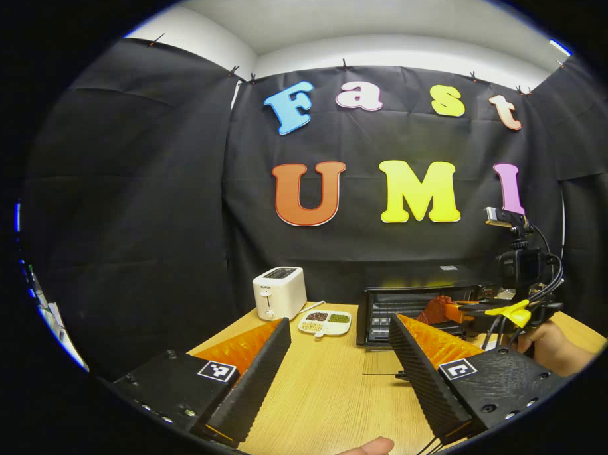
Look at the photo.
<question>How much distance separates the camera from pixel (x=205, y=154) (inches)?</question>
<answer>The depth is 29.8 inches.</answer>
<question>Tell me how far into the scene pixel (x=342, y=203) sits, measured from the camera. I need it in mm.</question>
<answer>Estimated at 816 millimeters.</answer>
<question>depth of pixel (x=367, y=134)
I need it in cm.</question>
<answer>81.5 centimeters or so.</answer>
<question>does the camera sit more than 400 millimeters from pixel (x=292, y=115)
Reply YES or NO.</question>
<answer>YES</answer>
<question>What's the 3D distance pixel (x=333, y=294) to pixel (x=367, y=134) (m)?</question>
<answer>The distance is about 0.781 meters.</answer>
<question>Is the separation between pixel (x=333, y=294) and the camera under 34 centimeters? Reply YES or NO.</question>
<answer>NO</answer>
